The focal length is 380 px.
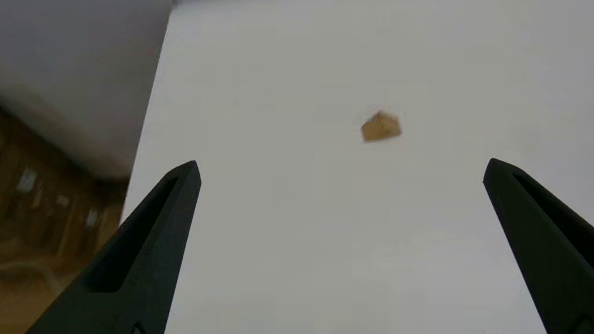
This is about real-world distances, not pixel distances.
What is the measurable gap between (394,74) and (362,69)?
0.148ft

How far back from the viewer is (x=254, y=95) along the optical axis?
21.64 inches

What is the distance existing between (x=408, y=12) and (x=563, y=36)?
21.1 centimetres

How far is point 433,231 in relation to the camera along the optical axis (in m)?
0.403

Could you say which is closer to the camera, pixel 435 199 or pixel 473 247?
pixel 473 247

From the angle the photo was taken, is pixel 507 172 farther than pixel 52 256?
No

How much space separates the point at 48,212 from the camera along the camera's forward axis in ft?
3.747

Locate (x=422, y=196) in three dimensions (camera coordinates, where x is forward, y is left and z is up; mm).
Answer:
(425, -144, -34)

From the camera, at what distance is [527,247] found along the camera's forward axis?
96 mm

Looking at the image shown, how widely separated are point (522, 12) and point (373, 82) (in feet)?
0.777

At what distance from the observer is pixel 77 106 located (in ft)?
3.201

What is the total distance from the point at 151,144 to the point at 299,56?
24.6 centimetres

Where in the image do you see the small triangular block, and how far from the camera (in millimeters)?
[380, 126], 463 millimeters

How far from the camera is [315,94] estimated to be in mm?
527

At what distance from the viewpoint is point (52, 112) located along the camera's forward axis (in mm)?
1007

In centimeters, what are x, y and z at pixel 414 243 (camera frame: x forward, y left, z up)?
(40.1, -12.8, -8.3)

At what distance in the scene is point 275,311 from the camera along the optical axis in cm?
39.7

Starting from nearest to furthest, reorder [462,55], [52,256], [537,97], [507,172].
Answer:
[507,172] < [537,97] < [462,55] < [52,256]
